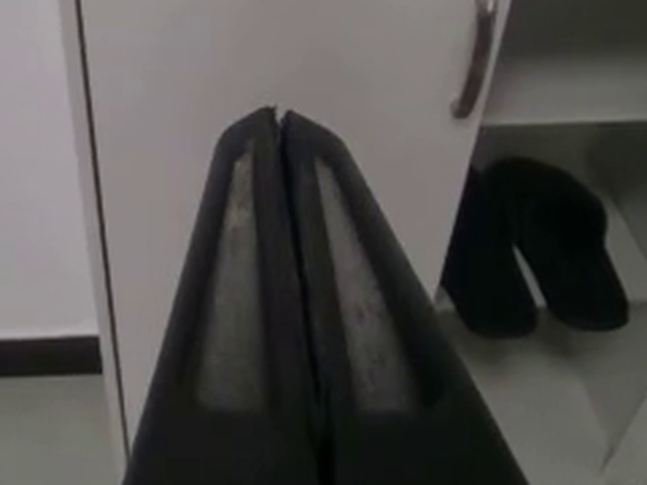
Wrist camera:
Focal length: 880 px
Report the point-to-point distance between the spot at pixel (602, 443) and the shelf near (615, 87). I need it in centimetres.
45.5
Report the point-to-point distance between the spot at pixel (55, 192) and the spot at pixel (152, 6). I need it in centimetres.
51.1
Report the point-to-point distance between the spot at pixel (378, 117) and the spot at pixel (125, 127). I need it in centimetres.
16.1
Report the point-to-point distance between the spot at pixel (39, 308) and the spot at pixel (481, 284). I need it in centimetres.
54.3
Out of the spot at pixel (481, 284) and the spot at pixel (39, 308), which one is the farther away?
spot at pixel (39, 308)
